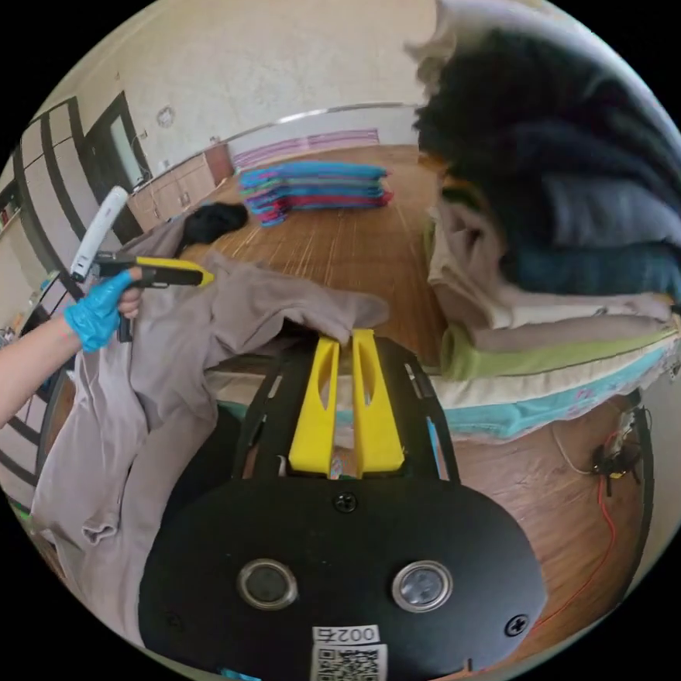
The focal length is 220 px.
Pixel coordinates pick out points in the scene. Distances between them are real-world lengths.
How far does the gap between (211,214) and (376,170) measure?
31.33 inches

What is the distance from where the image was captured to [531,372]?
0.349 m

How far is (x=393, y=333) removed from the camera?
1.447 feet

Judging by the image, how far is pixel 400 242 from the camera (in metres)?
0.647

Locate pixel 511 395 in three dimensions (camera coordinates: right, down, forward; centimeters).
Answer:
(35.6, 11.7, 35.8)

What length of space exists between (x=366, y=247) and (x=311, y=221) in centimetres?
33.2

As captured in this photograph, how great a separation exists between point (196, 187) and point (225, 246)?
9.497 feet

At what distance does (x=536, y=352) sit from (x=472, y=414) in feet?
0.560

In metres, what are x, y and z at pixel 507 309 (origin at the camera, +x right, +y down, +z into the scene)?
(0.260, -0.047, 0.276)

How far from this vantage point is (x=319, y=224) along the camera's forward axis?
79.6cm

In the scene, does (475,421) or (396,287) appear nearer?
(475,421)

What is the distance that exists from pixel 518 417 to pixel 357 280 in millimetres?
527

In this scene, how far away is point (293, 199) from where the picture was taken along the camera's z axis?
87.0 cm

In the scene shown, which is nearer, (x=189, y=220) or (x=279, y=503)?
(x=279, y=503)

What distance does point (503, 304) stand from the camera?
0.270 m

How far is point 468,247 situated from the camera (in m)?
0.342

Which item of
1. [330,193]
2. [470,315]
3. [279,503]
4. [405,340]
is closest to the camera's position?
[279,503]

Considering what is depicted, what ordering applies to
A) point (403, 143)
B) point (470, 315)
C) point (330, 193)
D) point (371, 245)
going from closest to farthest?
point (470, 315) < point (371, 245) < point (330, 193) < point (403, 143)

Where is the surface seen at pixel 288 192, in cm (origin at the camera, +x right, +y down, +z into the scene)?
(-24.1, -67.0, 83.3)

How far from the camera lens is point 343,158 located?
71.64 inches

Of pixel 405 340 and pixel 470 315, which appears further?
pixel 405 340

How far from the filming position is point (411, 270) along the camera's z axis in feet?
1.819

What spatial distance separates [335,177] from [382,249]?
1.290 ft
